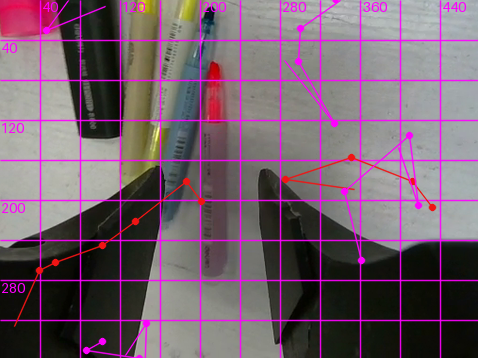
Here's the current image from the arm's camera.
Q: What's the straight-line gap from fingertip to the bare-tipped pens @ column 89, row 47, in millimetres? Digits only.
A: 80
